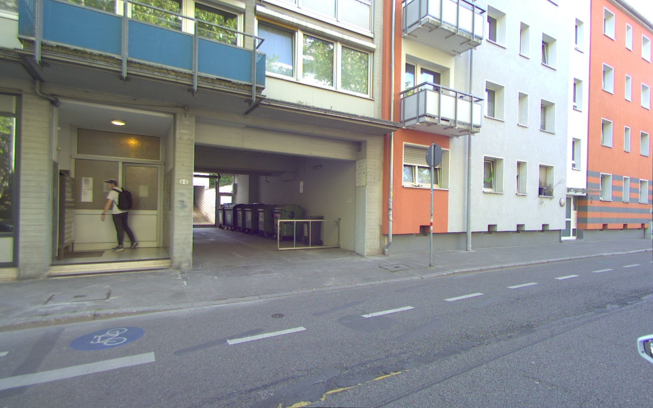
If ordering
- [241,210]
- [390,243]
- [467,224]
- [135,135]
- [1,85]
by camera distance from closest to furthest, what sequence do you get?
[1,85]
[135,135]
[390,243]
[467,224]
[241,210]

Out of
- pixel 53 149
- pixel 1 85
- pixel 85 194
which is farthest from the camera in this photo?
pixel 85 194

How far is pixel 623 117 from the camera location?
19.0 meters

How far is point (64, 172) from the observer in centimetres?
797

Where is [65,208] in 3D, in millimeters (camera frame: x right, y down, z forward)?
(-6557, 59, 8331)

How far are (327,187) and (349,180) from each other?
152cm

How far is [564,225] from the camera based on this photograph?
17215mm

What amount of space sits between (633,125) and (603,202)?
5776 mm

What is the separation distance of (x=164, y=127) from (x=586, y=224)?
19.4 m

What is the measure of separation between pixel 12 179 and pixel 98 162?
2731 mm

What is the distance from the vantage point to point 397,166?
10468mm

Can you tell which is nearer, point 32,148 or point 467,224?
point 32,148

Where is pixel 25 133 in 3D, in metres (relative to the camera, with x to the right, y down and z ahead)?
(-5.56, -1.29, 6.14)

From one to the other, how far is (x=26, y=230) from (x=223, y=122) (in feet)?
14.6

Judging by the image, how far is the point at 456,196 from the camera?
1196cm

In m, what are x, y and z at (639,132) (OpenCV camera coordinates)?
(19.24, -4.41, 20.75)

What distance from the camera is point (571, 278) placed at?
303 inches

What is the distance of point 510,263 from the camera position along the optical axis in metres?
9.73

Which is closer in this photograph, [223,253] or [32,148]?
[32,148]

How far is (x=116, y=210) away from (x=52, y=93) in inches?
121

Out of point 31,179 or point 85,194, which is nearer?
point 31,179

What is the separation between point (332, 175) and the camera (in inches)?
472

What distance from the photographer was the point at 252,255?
29.6ft
